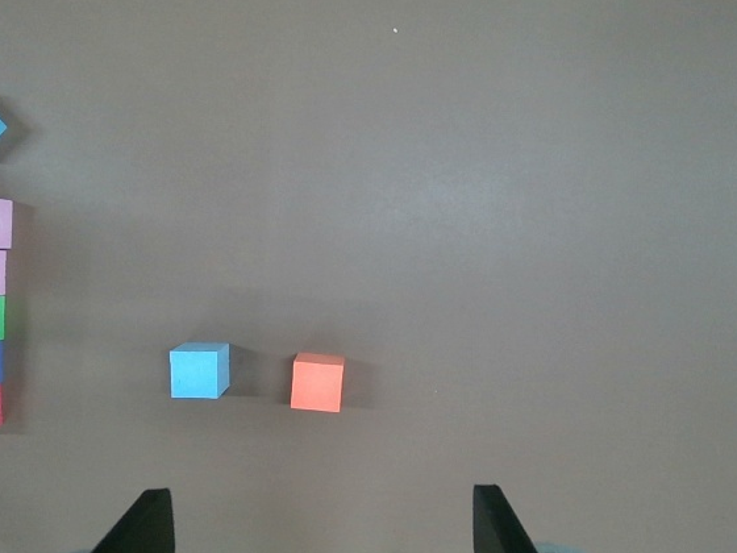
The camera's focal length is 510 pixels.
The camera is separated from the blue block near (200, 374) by 24.7 inches.
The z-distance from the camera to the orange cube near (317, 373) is 24.8 inches.
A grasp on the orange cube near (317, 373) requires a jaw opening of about 2.4 inches.
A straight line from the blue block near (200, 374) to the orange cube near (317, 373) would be 5.7 inches long.
